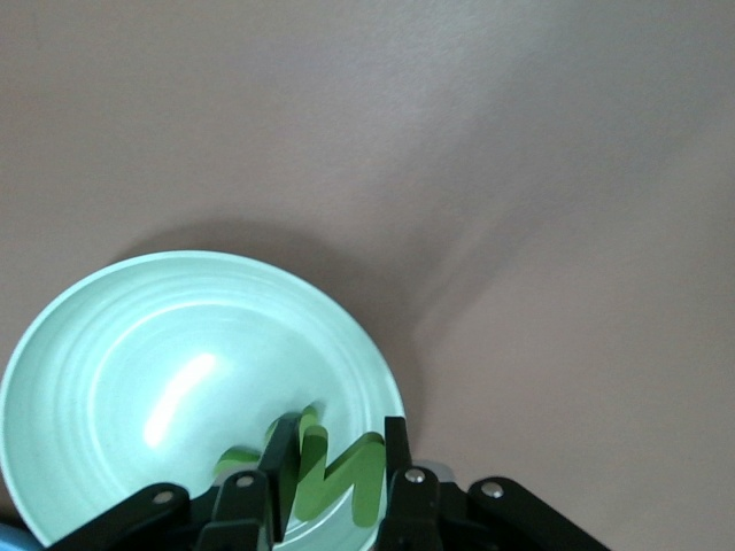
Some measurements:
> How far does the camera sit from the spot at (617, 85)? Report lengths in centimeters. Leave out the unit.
21.5
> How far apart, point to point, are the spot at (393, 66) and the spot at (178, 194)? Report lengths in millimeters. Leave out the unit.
122
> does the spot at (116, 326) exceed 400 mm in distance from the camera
no
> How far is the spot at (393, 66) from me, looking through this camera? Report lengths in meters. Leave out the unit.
0.210
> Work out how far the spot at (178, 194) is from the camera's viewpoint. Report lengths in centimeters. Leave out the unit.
21.9
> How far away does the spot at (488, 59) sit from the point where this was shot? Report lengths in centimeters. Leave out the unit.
21.1
